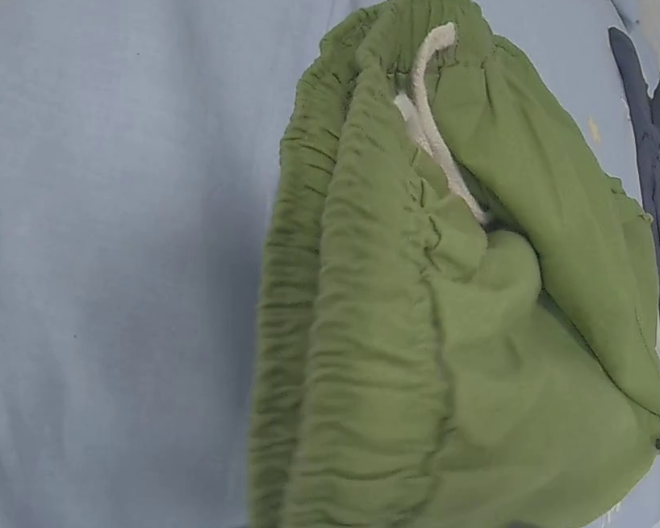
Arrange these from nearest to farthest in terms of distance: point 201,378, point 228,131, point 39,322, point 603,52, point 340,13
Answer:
point 39,322 → point 201,378 → point 228,131 → point 340,13 → point 603,52

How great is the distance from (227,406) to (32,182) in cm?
8.5

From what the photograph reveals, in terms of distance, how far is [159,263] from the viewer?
0.392 feet

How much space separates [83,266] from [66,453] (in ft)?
0.161

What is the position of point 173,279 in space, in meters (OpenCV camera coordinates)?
(-0.046, 0.004, 0.121)

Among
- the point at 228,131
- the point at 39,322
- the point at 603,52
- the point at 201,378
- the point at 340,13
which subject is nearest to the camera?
the point at 39,322

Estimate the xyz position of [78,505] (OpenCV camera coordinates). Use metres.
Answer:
(-0.068, 0.060, 0.089)

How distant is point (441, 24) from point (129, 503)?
0.650ft

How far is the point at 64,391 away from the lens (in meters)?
0.096

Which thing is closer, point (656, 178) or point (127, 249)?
point (127, 249)

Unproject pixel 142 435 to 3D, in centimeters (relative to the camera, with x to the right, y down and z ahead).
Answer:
(-5.3, 4.5, 10.4)

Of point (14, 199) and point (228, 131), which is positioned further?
point (228, 131)

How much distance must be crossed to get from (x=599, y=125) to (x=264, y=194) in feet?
1.497

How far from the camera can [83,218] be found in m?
0.109

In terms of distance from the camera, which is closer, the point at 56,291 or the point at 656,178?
the point at 56,291

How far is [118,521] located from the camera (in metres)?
0.094

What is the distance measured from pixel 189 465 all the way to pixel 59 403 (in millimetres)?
40

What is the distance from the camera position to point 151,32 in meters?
0.132

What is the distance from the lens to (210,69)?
0.143 meters

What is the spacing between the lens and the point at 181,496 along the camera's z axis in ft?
0.346

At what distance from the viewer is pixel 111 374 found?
104 mm

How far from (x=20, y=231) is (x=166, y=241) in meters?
0.041

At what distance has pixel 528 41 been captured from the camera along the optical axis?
33.2 centimetres
